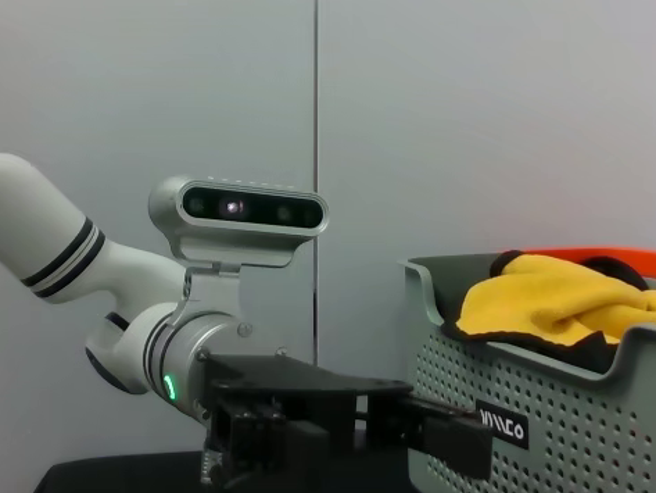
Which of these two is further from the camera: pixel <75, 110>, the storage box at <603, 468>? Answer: Pixel <75, 110> is deeper.
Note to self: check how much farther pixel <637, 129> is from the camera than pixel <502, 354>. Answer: 0.301 m farther.
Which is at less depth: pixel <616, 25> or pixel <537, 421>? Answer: Pixel <537, 421> sits closer.
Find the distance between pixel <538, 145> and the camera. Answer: 0.834 m.
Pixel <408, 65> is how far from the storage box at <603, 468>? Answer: roughly 0.429 m
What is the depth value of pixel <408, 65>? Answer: Estimated at 0.789 m.
